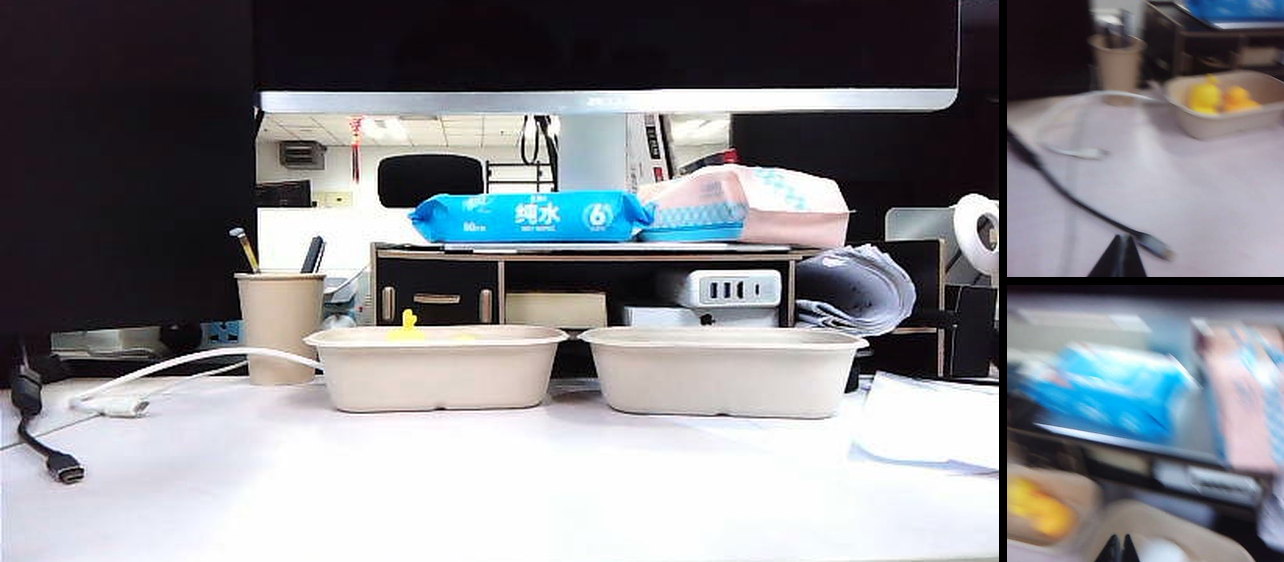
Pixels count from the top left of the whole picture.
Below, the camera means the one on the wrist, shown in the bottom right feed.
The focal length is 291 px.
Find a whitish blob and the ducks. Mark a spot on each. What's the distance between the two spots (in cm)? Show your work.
Whitish blob: at (1158, 554), depth ≈ 37.2 cm
Ducks: at (1037, 509), depth ≈ 38.7 cm
Gap across the image ≈ 16.8 cm
Depth gap = 38.7 - 37.2 = 1.5 cm
Straight-line distance = sqrt(gap across the image^2 + depth gap^2) = sqrt(16.8^2 + 1.5^2) = 16.9 cm
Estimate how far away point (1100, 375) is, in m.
0.399
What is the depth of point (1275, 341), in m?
0.405
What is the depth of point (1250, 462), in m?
0.293
